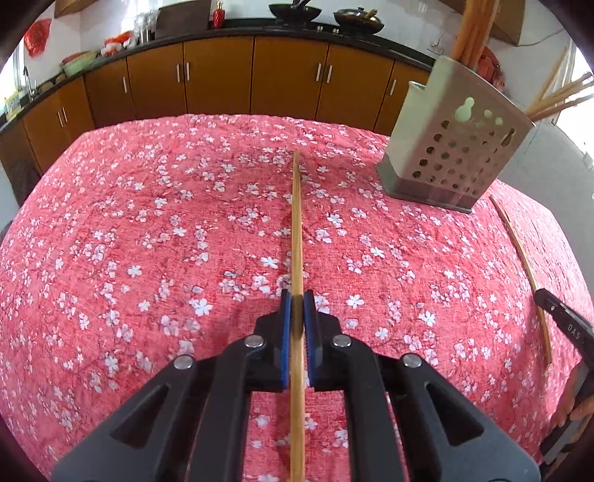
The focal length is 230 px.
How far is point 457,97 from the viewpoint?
0.112 m

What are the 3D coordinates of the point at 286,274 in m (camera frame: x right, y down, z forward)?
(-0.006, 0.020, 0.141)

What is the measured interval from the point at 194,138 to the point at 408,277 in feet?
0.850

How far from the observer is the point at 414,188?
198mm

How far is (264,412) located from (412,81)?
1520mm

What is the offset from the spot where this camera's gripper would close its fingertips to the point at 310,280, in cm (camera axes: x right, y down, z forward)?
(0.9, -1.1, 1.1)

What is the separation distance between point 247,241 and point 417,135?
15.9 cm

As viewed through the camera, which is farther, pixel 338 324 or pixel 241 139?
pixel 241 139

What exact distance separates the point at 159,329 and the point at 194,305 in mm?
27

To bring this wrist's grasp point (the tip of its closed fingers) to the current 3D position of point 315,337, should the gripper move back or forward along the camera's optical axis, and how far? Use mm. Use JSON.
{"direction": "back", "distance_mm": 48}

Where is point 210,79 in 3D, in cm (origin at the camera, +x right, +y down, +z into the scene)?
(-46.5, -87.9, 94.0)

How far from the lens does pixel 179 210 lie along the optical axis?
6.33 inches

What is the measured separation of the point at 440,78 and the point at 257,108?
4.085 feet

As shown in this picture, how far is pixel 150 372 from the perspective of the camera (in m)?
0.091

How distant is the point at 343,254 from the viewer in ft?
0.514

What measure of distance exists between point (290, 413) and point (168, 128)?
322mm

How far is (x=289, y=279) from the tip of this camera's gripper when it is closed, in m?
0.016

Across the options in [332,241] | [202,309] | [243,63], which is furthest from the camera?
[243,63]

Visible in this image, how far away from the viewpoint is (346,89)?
1.045 metres

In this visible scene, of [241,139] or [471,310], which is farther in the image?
[241,139]

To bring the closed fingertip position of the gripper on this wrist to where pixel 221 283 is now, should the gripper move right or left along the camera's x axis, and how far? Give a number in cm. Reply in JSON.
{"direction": "left", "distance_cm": 4.5}

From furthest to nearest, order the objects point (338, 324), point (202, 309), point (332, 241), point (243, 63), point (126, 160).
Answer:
point (243, 63) > point (126, 160) > point (332, 241) > point (202, 309) > point (338, 324)

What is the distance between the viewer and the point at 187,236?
148mm

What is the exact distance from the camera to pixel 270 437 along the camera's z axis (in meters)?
0.082

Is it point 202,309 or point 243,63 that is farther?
point 243,63

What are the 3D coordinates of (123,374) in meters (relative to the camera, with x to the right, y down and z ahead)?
(-0.098, 0.075, 0.085)

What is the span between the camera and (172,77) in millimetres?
872
